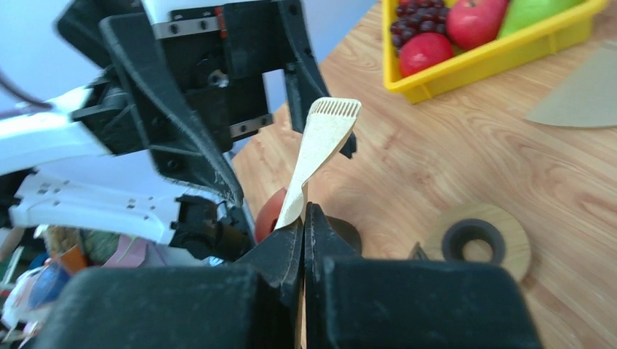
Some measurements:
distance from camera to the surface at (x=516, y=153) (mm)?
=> ~359 mm
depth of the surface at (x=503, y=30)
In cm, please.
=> ~38.9 cm
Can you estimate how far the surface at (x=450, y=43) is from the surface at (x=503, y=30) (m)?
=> ~0.076 m
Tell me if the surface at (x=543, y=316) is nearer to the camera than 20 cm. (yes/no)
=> no
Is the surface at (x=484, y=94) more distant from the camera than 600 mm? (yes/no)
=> no
